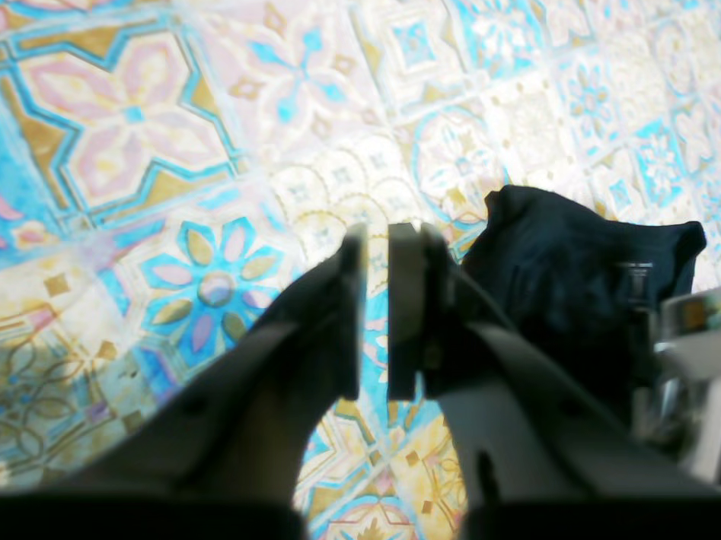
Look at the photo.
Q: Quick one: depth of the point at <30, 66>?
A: 7.5 inches
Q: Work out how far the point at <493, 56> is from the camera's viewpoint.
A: 12.5 inches
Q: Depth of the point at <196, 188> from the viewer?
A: 8.3 inches
